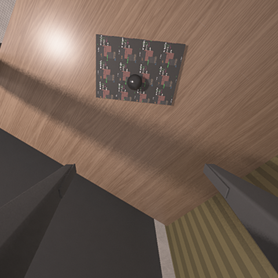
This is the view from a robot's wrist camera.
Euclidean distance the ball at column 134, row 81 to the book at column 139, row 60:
6 cm
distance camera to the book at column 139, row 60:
38 cm
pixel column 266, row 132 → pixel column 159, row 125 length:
35 cm
